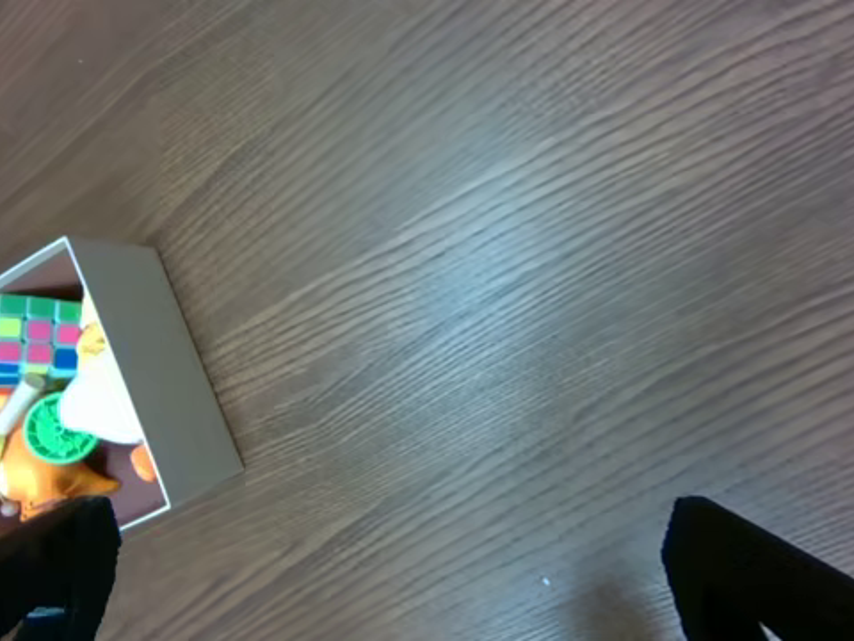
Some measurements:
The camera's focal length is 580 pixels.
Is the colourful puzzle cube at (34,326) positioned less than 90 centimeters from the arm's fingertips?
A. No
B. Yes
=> B
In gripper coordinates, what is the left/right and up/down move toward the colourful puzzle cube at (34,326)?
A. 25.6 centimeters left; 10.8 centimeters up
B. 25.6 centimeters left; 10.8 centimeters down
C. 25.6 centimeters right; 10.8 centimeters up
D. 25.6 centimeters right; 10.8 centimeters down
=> B
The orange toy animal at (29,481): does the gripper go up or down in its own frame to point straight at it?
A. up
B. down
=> B
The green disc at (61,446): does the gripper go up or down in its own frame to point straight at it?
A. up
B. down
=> B
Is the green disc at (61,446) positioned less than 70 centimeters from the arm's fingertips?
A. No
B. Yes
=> B
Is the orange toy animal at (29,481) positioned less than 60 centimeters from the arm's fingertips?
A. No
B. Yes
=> B
